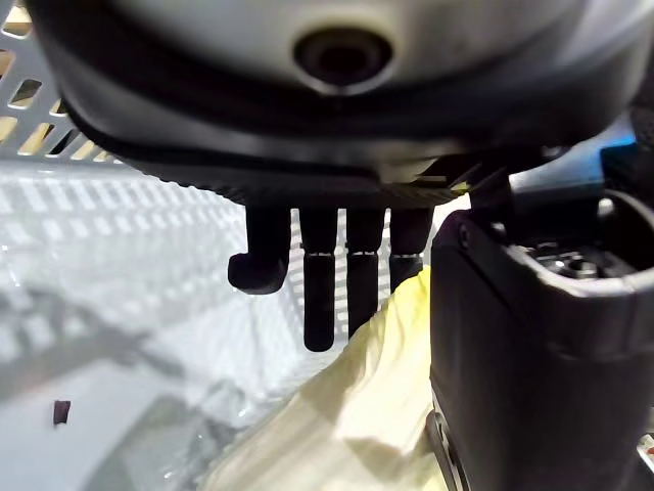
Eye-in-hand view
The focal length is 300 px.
Please tell me the depth of point [543, 239] as seen from the camera.
Answer: 0.072 metres.
Let me check the distance from point [484, 271] to point [519, 431].
Answer: 0.034 metres.
Tell me if point [334, 130] is nearer to the camera than 0.03 metres. (yes/no)
Answer: No.
point [519, 431] further than 0.04 metres from cam
(yes/no)
Answer: Yes.
